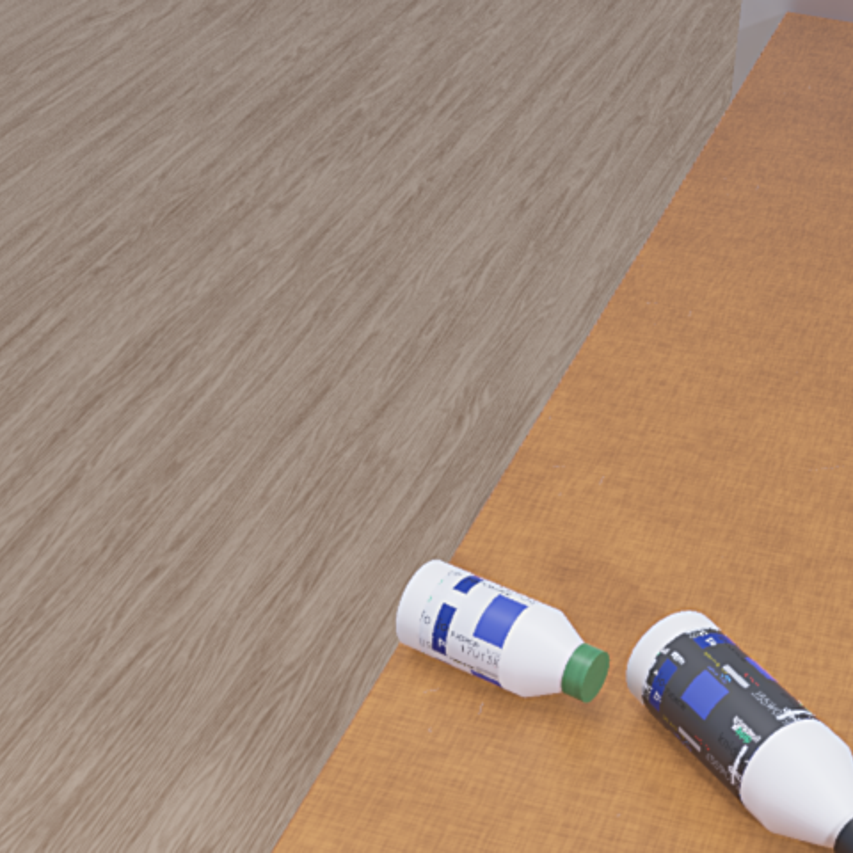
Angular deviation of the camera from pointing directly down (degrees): 59 deg
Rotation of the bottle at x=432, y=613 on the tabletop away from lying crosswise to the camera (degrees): 35 deg
